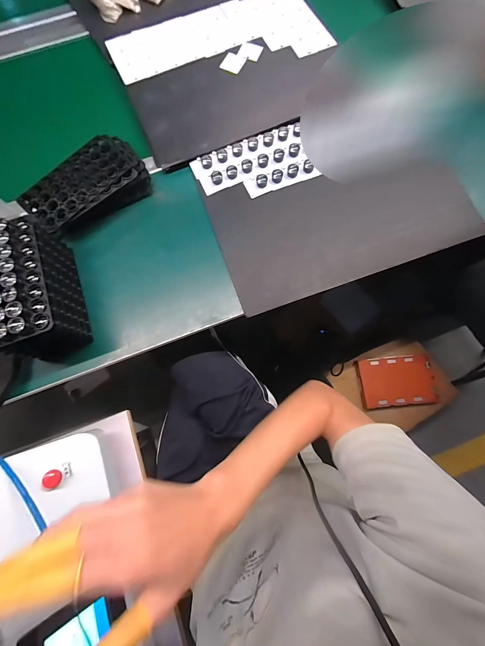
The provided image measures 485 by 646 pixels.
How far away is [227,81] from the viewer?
0.580 m

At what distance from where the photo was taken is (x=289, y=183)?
0.524 m

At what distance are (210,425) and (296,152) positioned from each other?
0.594m

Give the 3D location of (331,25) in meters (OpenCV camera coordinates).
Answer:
(0.207, -0.689, 0.613)

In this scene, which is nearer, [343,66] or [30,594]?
[30,594]

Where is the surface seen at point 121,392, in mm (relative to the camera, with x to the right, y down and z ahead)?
(-531, 305, 1165)

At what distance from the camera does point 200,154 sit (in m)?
0.541

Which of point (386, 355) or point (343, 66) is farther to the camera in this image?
point (386, 355)

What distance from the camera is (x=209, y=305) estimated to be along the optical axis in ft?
1.599

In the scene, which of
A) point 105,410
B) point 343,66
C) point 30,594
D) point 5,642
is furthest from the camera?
point 105,410

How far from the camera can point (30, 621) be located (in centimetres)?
40.4

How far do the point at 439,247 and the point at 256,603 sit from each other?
1.945 ft

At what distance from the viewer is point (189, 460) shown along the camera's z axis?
1.782 ft

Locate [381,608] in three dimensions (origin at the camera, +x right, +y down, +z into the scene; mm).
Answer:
(106, 217, 201)

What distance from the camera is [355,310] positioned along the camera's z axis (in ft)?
3.150

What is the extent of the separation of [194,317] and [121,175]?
29.3cm

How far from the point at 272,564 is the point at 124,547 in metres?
0.195

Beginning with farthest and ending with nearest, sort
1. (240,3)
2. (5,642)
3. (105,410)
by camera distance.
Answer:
1. (105,410)
2. (240,3)
3. (5,642)

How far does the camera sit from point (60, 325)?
39.2 centimetres

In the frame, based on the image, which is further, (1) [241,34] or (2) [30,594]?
(1) [241,34]

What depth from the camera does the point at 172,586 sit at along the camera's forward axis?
20.7 cm

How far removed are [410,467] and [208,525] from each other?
20.9 centimetres

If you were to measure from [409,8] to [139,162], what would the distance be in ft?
2.300
